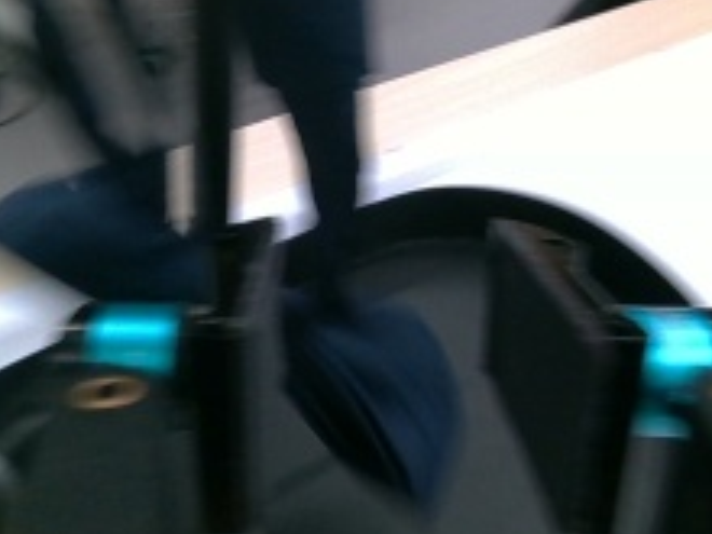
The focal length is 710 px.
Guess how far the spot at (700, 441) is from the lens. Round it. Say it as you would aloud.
seven centimetres
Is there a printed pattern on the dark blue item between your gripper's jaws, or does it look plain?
It looks plain dark blue, with no printed pattern visible in the blur.
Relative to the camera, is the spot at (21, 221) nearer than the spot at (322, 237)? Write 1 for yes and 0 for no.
1
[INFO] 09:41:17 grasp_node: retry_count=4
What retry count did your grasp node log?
The grasp node logged a retry count of 4.
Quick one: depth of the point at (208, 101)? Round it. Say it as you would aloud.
ten centimetres
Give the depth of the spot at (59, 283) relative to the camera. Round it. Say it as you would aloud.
twelve centimetres
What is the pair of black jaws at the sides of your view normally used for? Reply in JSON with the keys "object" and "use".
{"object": "gripper jaws", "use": "grasping and holding objects"}
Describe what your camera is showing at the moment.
It's a blurry view of two black gripper jaws with bright turquoise parts, with a dark navy item between them, over a dark round-edged area next to a white surface with a pale wood-coloured border.
